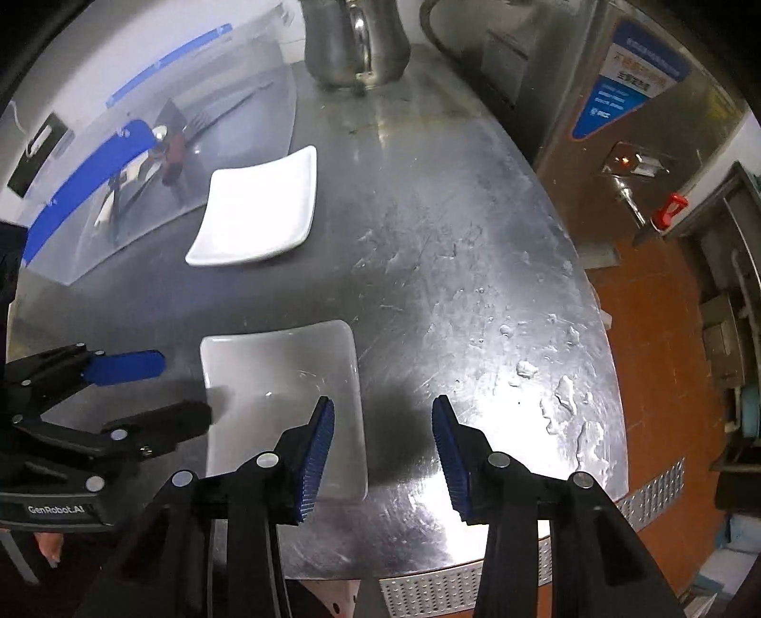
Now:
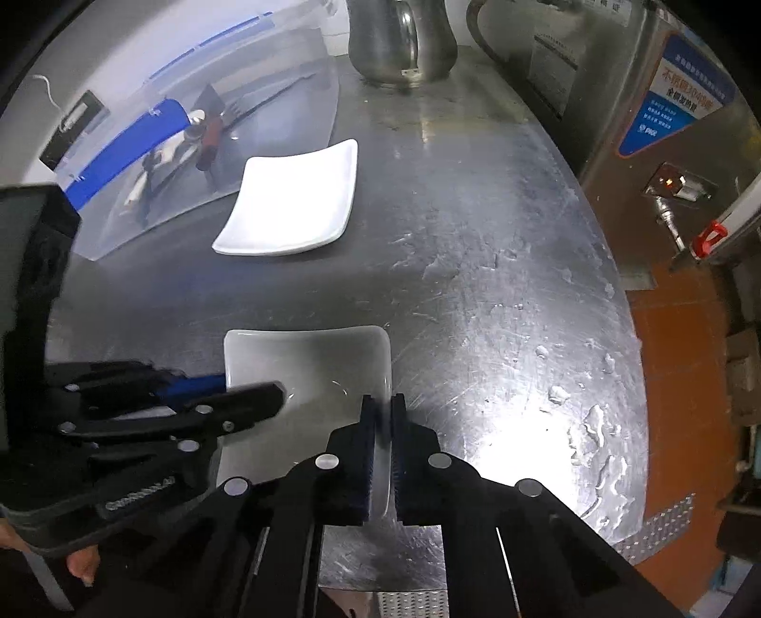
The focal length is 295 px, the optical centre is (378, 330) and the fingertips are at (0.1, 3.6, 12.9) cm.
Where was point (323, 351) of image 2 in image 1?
[291, 349]
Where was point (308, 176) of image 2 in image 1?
[271, 184]
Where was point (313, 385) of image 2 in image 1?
[285, 382]
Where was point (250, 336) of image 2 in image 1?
[224, 341]
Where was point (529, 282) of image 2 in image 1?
[489, 267]
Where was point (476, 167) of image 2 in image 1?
[433, 163]
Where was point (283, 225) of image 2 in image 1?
[251, 233]
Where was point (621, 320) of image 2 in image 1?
[582, 294]
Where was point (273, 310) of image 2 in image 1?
[247, 315]
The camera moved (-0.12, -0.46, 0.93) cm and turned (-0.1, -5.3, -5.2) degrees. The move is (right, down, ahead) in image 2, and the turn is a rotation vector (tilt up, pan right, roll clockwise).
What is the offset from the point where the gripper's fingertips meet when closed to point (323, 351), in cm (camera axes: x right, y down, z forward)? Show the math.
Match in image 1: (291, 349)
Lens distortion: small
With the camera's turn undone = (291, 349) rotated by (0.1, 5.3, 5.2) degrees = (319, 341)
Parallax in y = 341 − 351 = -10 px
Pixels from centre = 341 − 330 = 11 px
Depth = (focal length × move down − pixels from centre × move ahead) / parallax = (295 × (-0.46) − 11 × 0.93) / (-10) = (-135.7 − 10.23) / (-10) = -145.93 / (-10) = 14.6 cm
Right of the camera = (x − centre x) × depth / focal length = (323 − 378) × 14.6 / 295 = -2.7 cm
Down from the camera = (y − centre y) × depth / focal length = (351 − 330) × 14.6 / 295 = 1.0 cm
Offset = (right, down, depth) − fingertips = (-2.7, 1.0, 14.6) − (0.1, 3.6, 12.9) = (-2.8, -2.6, 1.7) cm
If I closed now, would that point be between the fingertips? no
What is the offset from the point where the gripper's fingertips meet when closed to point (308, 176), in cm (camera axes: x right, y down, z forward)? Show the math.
Match in image 1: (271, 184)
Lens distortion: too large to triangulate
Depth by eye ≈ 18.8 cm
Right of the camera ≈ -5.1 cm
Down from the camera ≈ -11.2 cm
Offset = (right, down, depth) − fingertips = (-5.1, -11.2, 18.8) − (0.1, 3.6, 12.9) = (-5.2, -14.8, 5.9) cm
If I closed now, would that point be between the fingertips? no
